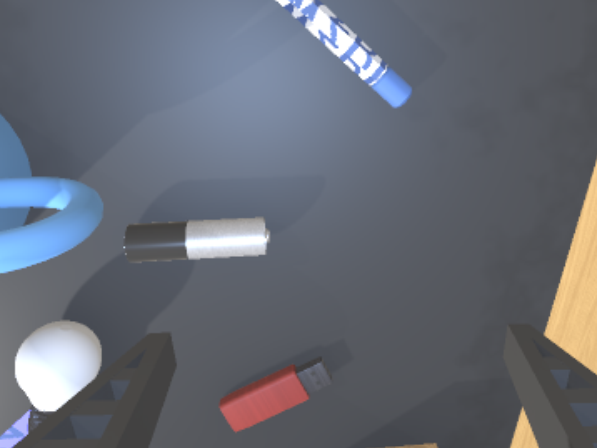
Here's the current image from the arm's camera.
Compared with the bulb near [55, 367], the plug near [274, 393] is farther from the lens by 0.034 m.
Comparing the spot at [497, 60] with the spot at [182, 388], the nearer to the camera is the spot at [497, 60].
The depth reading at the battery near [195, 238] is 0.190 m.
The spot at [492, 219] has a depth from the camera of 0.210 m.
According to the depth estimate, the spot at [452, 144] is 0.198 m from the camera.
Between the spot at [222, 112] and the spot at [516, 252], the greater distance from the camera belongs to the spot at [516, 252].
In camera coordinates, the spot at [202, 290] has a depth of 0.213 m.
